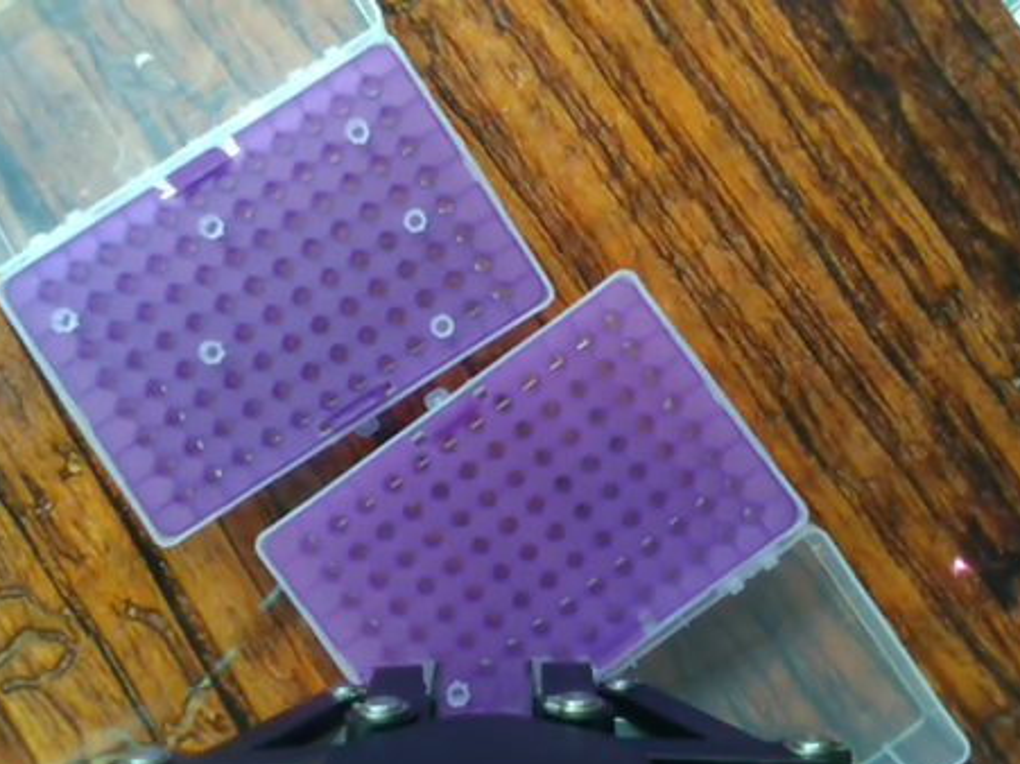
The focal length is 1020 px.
From end to end, how long is the purple rack seen at [575, 505]?
120 mm.
Is the purple rack seen at [575, 505]'s width under 200 mm?
Yes.
In this picture, how far from the camera is the lid seen at [64, 98]?
307 mm.
I need the actual distance from the lid seen at [64, 98] to the purple rack seen at [575, 505], not the on-screen one.
195 mm.
